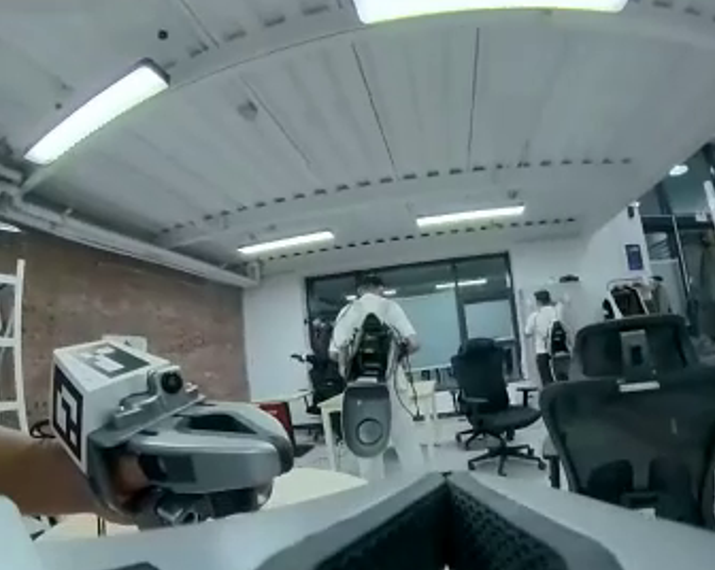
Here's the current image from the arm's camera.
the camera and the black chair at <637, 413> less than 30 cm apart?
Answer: No
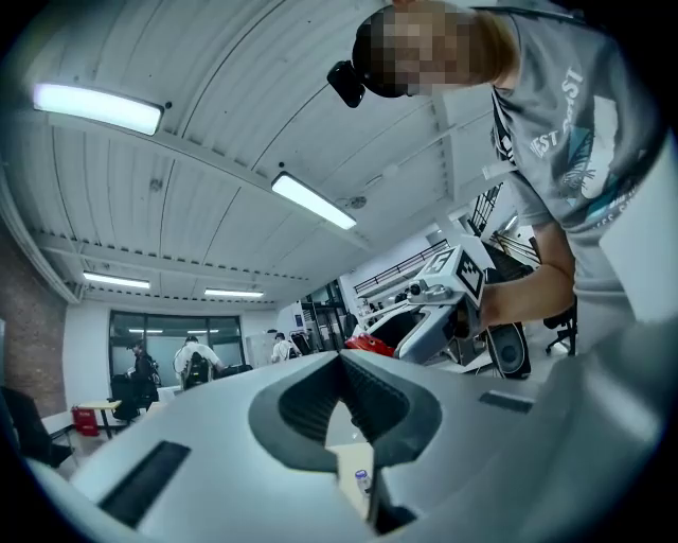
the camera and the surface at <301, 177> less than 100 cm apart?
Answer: No
